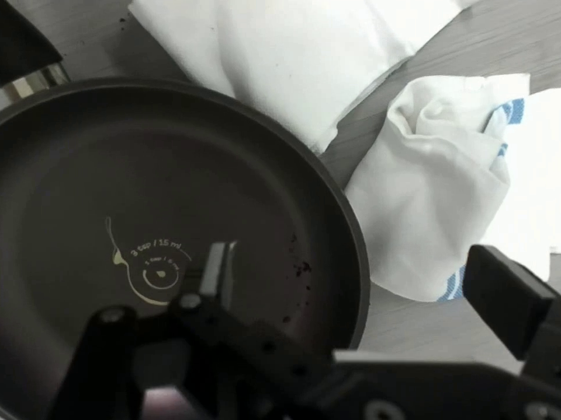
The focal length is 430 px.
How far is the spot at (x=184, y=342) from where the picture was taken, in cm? 10.9 cm
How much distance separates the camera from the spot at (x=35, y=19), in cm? 28.5 cm
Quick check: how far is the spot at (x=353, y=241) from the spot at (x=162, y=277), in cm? 16.0 cm
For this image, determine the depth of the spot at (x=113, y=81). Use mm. 263 mm
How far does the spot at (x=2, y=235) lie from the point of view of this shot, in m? 0.326 m
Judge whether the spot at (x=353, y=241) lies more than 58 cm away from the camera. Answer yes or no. No
